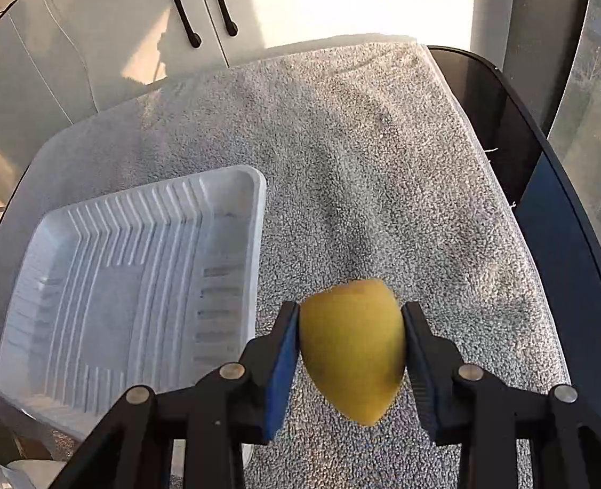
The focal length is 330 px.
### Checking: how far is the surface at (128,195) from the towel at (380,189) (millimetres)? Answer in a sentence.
The towel at (380,189) lies at a distance from the surface at (128,195) of about 201 millimetres.

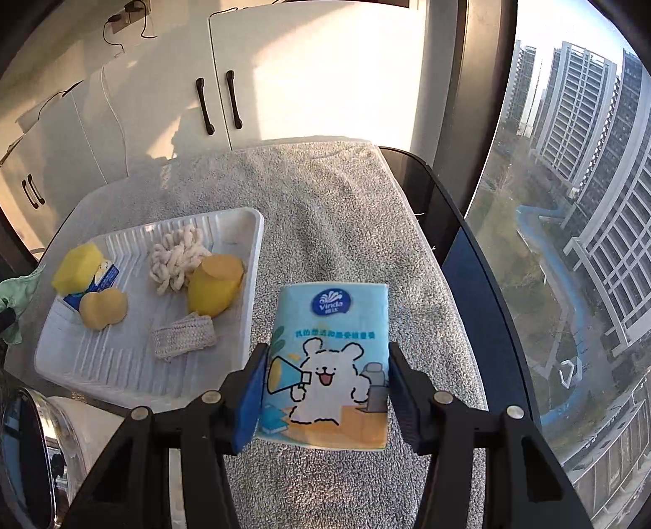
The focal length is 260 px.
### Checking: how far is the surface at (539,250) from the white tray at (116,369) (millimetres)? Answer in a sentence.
The white tray at (116,369) lies at a distance from the surface at (539,250) of about 787 millimetres.

